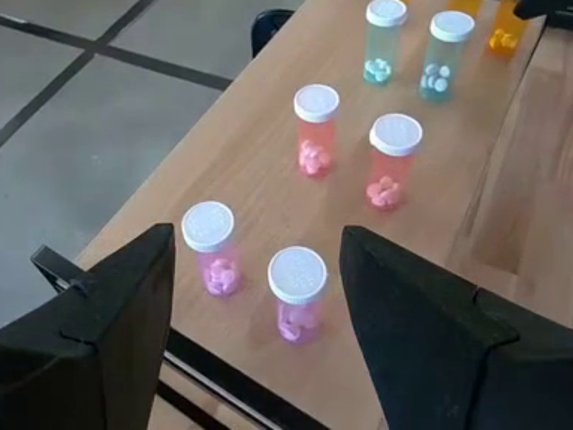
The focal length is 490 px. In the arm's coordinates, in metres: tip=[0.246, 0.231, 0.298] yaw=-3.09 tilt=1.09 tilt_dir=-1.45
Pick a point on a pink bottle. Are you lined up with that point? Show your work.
Pink bottle: at (298, 265)
Spot straight below the gripper: (291, 416)
Gap right in the picture: about 0.009 m
Gap up in the picture: about 0.055 m
Picture right, in the arm's axes = (cos(yaw), sin(yaw)) = (cos(-3.09), sin(-3.09)) = (-0.999, -0.052)
Picture up, in the arm's axes = (-sin(yaw), cos(yaw)) = (0.052, -0.999)
Move = gap right * picture right + gap up * picture up = 0.009 * (-0.999, -0.052) + 0.055 * (0.052, -0.999) = (-0.006, -0.055) m
Goal = tip + move = (0.246, 0.231) + (-0.006, -0.055) = (0.240, 0.176) m
Distance to move = sqrt((-0.006)^2 + (-0.055)^2) = 0.055 m
Lined up (within 0.02 m)? 0.055 >= 0.02, so no
